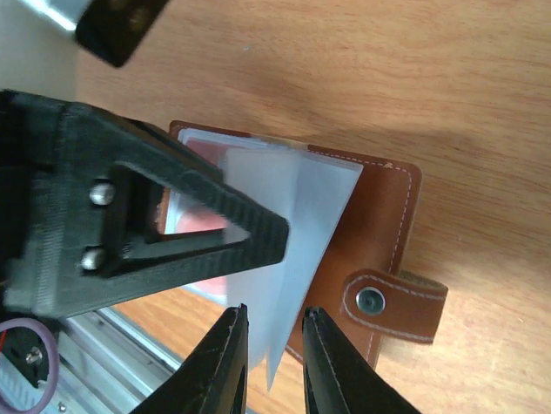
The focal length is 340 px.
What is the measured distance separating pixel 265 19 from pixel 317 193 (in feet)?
0.34

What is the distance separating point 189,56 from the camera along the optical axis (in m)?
0.21

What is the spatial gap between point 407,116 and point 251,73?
0.09 meters

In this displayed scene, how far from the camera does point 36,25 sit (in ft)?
0.34

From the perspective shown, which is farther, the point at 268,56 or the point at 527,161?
the point at 268,56

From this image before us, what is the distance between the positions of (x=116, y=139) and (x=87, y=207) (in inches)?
0.88

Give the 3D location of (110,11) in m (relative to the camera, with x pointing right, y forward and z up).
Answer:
(-0.055, 0.112, 0.065)

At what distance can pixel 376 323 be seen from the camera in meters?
0.12

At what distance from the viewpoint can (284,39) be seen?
0.584 ft

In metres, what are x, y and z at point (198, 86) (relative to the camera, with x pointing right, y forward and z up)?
(-0.047, 0.207, 0.073)

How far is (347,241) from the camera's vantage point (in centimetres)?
15.4

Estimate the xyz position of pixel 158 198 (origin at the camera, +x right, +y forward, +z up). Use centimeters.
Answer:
(-5.2, 15.1, 0.4)

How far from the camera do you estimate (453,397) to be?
153 mm

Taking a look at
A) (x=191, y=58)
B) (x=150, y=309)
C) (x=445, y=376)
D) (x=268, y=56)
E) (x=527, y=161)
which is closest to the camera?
(x=527, y=161)

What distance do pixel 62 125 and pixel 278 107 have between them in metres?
0.11

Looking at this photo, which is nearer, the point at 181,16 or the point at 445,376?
the point at 445,376

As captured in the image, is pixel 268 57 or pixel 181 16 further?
pixel 181 16

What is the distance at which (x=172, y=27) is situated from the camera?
0.21m

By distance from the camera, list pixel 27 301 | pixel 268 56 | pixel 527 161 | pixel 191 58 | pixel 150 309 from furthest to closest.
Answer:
pixel 150 309, pixel 191 58, pixel 268 56, pixel 527 161, pixel 27 301

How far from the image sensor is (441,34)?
0.472 feet

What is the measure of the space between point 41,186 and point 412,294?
0.12 meters

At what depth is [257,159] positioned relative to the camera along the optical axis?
157mm

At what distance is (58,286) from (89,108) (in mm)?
54
